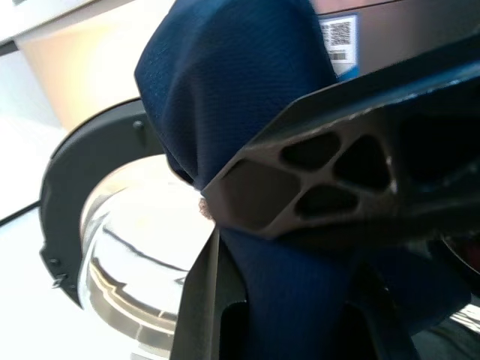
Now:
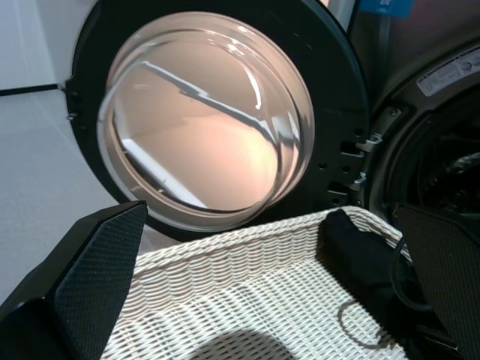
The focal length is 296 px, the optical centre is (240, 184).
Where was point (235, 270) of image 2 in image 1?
out of view
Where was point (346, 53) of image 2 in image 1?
hidden
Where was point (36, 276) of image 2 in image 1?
on the gripper
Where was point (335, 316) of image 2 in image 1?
out of view
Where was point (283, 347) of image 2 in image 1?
out of view
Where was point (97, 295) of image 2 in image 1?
on the gripper
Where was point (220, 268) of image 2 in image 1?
out of view
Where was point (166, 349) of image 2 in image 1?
out of view
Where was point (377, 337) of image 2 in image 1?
out of view
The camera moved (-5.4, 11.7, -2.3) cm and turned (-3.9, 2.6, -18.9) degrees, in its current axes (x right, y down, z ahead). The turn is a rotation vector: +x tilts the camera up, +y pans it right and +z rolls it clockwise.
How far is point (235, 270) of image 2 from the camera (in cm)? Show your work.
In image 1: out of view, so can't triangulate
Depth by eye: about 33.8 cm
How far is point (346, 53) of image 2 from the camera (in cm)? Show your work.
In image 1: hidden, so can't triangulate
Depth by eye: about 32.6 cm
